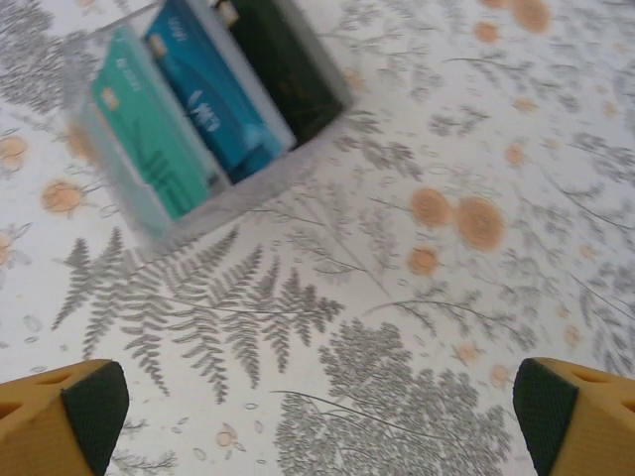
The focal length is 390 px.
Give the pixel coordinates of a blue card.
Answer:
(213,99)

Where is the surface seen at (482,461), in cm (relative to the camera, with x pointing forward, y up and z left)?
(24.9, -14.5, -10.6)

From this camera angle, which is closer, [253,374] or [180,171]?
[180,171]

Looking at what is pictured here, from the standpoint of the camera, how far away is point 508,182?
29.5 centimetres

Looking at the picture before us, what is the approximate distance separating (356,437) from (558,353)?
6.32 inches

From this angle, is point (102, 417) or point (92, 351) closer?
point (102, 417)

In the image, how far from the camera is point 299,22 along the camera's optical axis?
187 millimetres

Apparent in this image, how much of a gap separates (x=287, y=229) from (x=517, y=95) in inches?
8.73

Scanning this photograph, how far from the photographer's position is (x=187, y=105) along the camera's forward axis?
0.658 ft

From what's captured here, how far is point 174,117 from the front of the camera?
188 mm

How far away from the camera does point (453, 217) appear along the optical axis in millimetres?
277

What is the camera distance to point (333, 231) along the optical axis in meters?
0.252

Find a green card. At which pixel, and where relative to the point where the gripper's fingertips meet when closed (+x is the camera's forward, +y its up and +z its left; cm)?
(150, 139), offset (10.6, 8.4, 8.7)

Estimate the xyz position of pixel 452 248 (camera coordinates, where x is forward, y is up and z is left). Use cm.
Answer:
(27.2, -0.8, -9.4)

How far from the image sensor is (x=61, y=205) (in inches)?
8.46

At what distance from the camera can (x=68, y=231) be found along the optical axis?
213mm

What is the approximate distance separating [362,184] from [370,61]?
0.312 ft

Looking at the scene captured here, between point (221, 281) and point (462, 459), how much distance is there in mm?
189

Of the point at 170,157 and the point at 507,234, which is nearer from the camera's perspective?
the point at 170,157
